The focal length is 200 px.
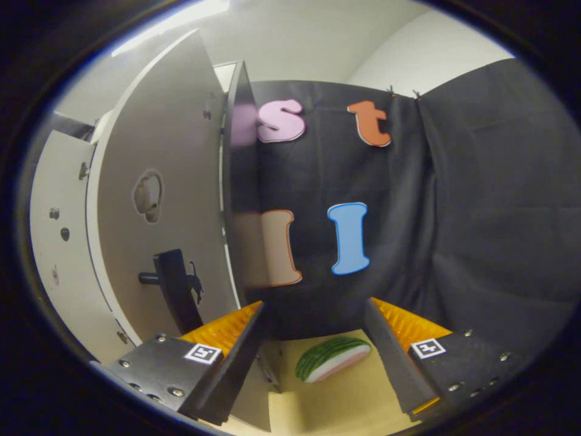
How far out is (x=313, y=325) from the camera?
0.703 m

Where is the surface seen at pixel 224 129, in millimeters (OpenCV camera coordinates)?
(-129, -188, 317)

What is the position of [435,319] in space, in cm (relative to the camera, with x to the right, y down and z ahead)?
(67.7, 55.5, 61.3)

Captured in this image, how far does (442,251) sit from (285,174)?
2.488 ft

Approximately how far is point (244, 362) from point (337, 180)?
69.3 cm

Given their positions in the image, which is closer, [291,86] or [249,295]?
[249,295]

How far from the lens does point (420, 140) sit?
0.696 meters

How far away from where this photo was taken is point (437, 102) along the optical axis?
0.593 metres

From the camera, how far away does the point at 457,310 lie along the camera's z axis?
0.503 metres

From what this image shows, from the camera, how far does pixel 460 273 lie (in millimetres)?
537

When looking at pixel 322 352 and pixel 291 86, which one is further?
pixel 291 86

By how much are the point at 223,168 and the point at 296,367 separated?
2.374ft

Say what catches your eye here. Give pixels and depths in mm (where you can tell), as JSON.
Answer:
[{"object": "door handle", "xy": [175, 290]}, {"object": "watermelon slice", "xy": [332, 358], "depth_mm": 441}]

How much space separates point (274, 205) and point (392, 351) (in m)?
0.633

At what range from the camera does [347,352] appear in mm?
466

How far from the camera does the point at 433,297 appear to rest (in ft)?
2.165

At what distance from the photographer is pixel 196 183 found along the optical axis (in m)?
0.239

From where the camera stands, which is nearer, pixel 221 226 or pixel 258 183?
pixel 221 226
